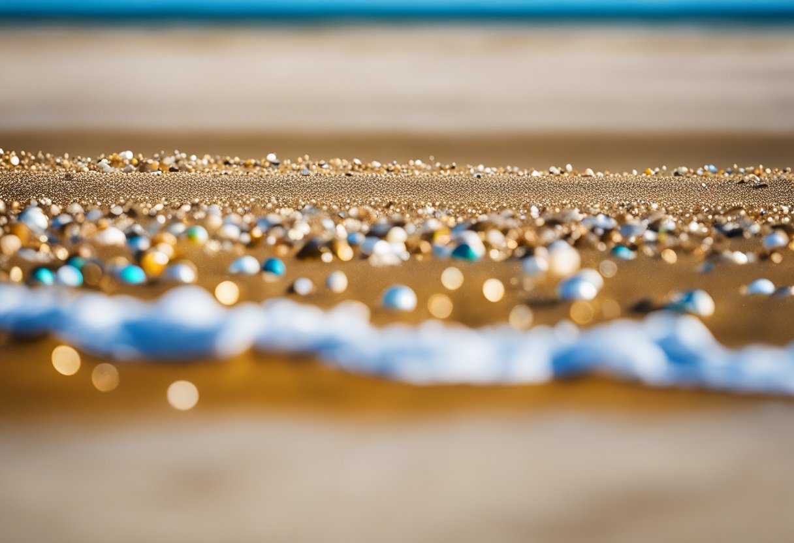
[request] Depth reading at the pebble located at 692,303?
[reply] about 26.1 centimetres
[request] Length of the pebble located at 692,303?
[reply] about 1.1 centimetres
